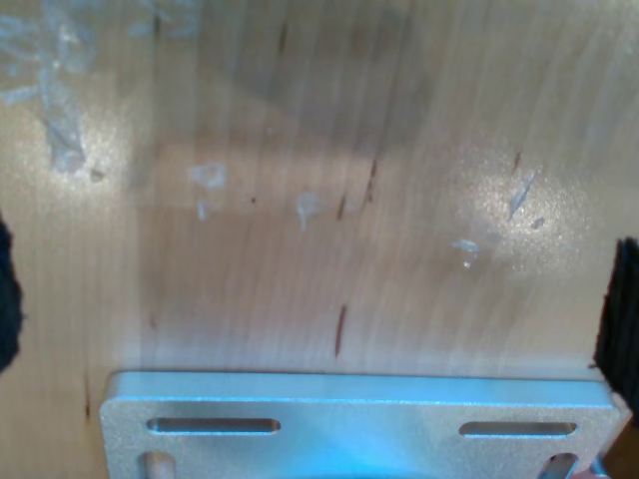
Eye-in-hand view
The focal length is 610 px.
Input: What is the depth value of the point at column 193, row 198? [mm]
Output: 104mm
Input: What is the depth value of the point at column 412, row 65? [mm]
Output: 92mm
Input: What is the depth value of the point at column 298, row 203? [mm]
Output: 106mm
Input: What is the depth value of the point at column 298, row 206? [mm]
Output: 106mm
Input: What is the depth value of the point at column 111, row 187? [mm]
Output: 102mm
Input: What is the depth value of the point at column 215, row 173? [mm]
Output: 101mm
